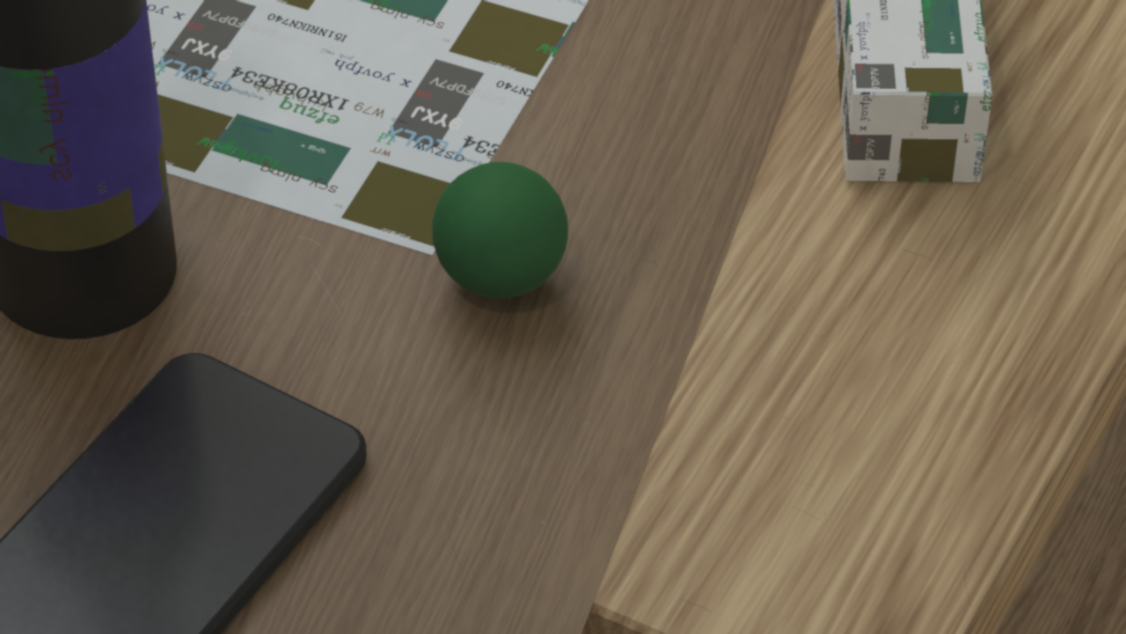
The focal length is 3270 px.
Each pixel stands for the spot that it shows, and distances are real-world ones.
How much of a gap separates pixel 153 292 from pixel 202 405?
5.1cm

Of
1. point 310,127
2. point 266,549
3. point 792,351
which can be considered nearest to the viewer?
point 266,549

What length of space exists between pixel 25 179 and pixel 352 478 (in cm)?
13.2

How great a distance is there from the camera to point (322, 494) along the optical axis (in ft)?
3.18

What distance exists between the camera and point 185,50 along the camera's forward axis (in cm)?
110.9

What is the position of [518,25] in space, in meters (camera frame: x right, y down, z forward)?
(-0.015, -0.100, 1.118)

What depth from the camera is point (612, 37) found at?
1115 millimetres

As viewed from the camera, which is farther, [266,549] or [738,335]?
[738,335]

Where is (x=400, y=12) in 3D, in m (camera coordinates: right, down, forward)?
(-0.056, -0.104, 1.123)

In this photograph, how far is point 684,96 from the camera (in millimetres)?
1096

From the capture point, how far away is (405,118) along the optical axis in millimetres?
1088

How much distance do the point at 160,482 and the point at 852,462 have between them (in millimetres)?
208

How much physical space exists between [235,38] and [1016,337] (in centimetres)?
28.8

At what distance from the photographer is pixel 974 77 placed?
1.04m

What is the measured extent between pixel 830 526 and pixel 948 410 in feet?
0.20

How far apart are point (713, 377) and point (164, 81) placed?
0.22 meters

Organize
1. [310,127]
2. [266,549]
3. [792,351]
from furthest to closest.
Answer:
[310,127] > [792,351] > [266,549]

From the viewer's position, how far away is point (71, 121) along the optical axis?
95.2cm

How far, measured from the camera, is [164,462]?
976 mm

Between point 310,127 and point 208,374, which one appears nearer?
point 208,374

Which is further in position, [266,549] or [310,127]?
[310,127]

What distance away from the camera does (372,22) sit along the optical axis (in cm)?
111.9

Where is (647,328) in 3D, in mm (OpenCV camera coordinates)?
(26, 4, 1025)
